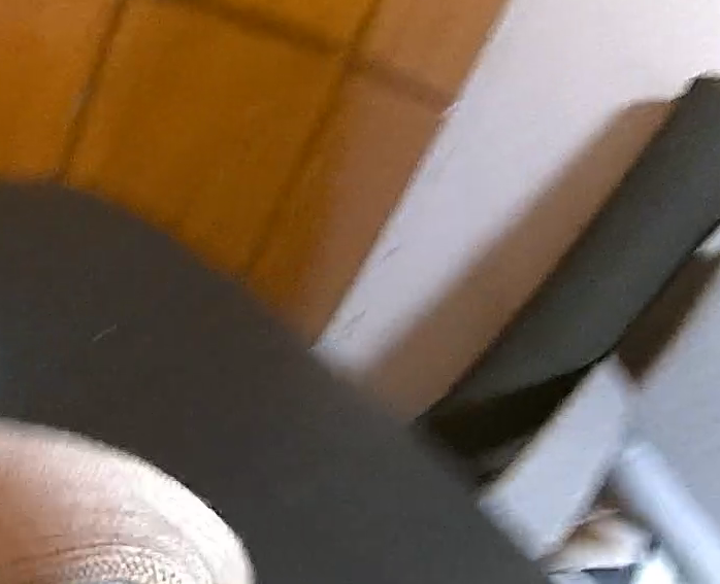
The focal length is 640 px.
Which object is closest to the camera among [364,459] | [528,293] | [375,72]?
[364,459]

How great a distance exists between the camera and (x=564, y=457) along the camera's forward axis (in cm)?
51.3

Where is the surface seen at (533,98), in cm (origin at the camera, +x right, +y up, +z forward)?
(33.1, 36.2, 111.1)

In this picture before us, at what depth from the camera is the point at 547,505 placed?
17.30 inches

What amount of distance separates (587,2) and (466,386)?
0.735 meters

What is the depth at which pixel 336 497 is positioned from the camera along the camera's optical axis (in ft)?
0.959

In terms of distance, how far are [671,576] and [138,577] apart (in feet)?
2.134

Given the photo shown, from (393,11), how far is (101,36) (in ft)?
1.526

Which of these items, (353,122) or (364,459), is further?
(353,122)

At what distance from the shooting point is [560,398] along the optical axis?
0.886 metres

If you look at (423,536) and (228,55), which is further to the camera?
(228,55)

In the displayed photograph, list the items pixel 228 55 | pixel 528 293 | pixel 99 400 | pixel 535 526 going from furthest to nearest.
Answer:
1. pixel 528 293
2. pixel 228 55
3. pixel 535 526
4. pixel 99 400

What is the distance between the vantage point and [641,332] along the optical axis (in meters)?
0.846

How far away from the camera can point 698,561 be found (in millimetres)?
581

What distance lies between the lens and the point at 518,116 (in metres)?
1.131

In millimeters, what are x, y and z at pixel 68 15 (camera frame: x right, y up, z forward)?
(-219, 243, 458)

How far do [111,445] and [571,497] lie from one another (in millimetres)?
364

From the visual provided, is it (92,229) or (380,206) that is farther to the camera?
(380,206)

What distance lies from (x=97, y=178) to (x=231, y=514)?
0.452 meters

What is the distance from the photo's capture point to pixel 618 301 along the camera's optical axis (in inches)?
34.18

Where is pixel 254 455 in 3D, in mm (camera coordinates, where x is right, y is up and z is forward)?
(-49, -77, 288)

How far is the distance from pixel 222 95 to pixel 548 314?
0.544 m

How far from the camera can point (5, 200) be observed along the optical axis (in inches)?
15.73
